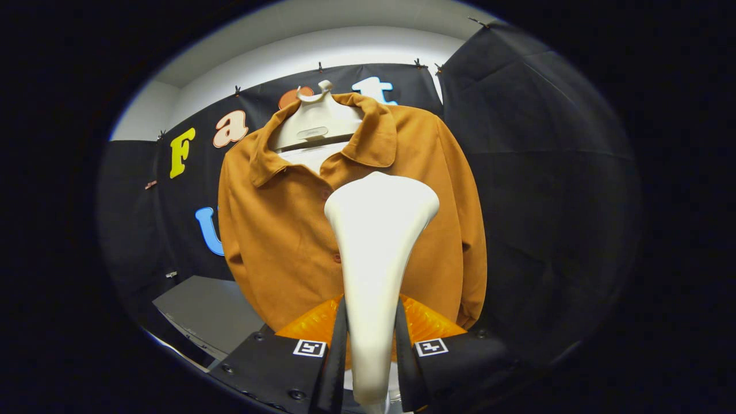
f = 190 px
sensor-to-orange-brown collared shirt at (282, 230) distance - 25.7 cm
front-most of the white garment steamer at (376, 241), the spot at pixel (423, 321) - the spot at pixel (423, 321)
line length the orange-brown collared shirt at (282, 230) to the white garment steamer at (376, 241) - 19.3 cm
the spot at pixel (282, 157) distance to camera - 24.7 cm
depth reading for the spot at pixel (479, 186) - 74.1 cm
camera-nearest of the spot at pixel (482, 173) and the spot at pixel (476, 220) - the spot at pixel (476, 220)
